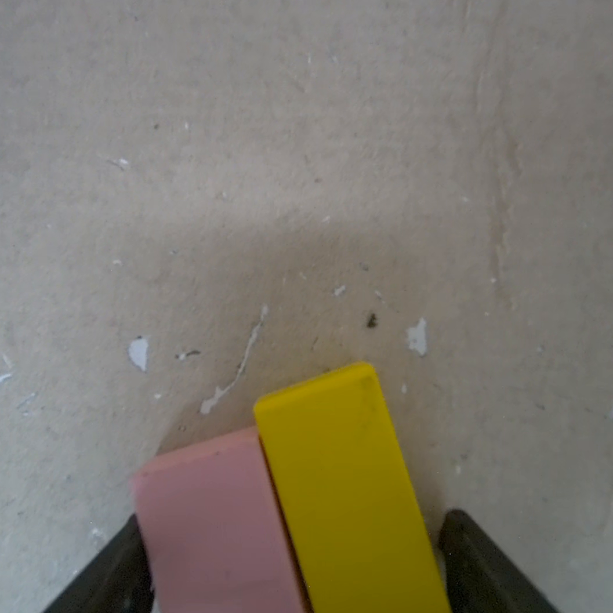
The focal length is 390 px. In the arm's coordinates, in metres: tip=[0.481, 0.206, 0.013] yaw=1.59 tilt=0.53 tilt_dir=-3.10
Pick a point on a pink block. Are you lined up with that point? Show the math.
Pink block: pixel (229, 595)
Going straight down, the gripper lands at: (292, 538)
Offset right in the picture ≈ -0.013 m
Offset up in the picture ≈ -0.005 m
Picture right, in the arm's axes = (cos(yaw), sin(yaw)) = (cos(1.59), sin(1.59)) = (-0.019, 1.000)
Picture up, in the arm's axes = (-sin(yaw), cos(yaw)) = (-1.000, -0.019)
Move = offset right · picture right + offset up · picture up = -0.013 · (-0.019, 1.000) + (-0.005) · (-1.000, -0.019) = (0.005, -0.013) m
Goal = tip + move = (0.481, 0.206) + (0.005, -0.013) = (0.486, 0.193) m
Distance to move = √(0.005² + (-0.013)²) = 0.014 m
Lined up (within 0.02 m)? 0.014 < 0.02, so yes
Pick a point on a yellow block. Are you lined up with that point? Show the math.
Yellow block: pixel (326, 430)
Going straight down, the gripper lands at: (292, 538)
Offset right in the picture ≈ 0.007 m
Offset up in the picture ≈ 0.027 m
Picture right, in the arm's axes = (cos(yaw), sin(yaw)) = (cos(1.59), sin(1.59)) = (-0.019, 1.000)
Picture up, in the arm's axes = (-sin(yaw), cos(yaw)) = (-1.000, -0.019)
Move = offset right · picture right + offset up · picture up = 0.007 · (-0.019, 1.000) + 0.027 · (-1.000, -0.019) = (-0.027, 0.006) m
Goal = tip + move = (0.481, 0.206) + (-0.027, 0.006) = (0.454, 0.212) m
Distance to move = √((-0.027)² + 0.006²) = 0.028 m
Lined up (within 0.02 m)? 0.028 ≥ 0.02, so no
